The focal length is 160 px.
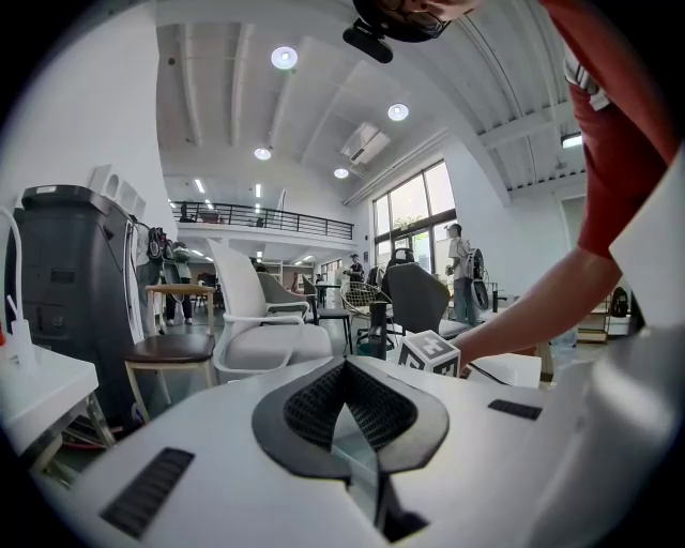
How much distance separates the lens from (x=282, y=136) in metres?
4.236

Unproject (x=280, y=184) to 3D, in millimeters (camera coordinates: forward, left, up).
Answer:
(5316, 2274, 3408)

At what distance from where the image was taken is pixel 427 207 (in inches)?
163.69

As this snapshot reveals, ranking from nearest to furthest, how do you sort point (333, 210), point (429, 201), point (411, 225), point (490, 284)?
point (490, 284) < point (429, 201) < point (411, 225) < point (333, 210)

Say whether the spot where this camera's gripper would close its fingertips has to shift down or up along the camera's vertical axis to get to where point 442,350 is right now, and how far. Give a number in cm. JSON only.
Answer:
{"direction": "down", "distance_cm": 4.7}

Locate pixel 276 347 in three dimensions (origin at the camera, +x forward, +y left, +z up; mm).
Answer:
(561, 249, -269)

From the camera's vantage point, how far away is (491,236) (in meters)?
2.576

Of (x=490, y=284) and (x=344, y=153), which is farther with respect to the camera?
(x=344, y=153)

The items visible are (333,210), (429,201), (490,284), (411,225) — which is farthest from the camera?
(333,210)

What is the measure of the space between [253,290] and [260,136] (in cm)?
642.1

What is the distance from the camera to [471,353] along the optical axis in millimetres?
240

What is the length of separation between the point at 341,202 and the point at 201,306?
6.510 metres

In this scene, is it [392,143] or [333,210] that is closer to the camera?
[392,143]

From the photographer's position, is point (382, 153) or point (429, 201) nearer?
point (429, 201)

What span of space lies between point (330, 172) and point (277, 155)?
2.152 metres

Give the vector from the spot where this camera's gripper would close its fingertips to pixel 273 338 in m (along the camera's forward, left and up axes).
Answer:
(0.549, 0.313, -0.223)

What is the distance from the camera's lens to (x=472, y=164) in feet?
8.702

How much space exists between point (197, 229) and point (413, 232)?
22.643 ft

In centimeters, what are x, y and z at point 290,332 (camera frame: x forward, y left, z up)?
(76.6, 25.9, -28.0)

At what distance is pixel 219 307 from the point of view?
13.587 ft

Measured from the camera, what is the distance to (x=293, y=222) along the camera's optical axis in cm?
571.7

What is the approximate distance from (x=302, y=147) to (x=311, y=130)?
803 millimetres

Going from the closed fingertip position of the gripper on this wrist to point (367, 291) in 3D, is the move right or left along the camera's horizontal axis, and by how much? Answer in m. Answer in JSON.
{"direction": "right", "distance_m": 0.276}

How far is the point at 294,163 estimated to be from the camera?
5340 mm

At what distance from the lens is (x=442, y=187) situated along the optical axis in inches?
144.21

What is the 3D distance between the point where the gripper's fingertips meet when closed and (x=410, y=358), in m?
0.146

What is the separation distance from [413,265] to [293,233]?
5.410 metres
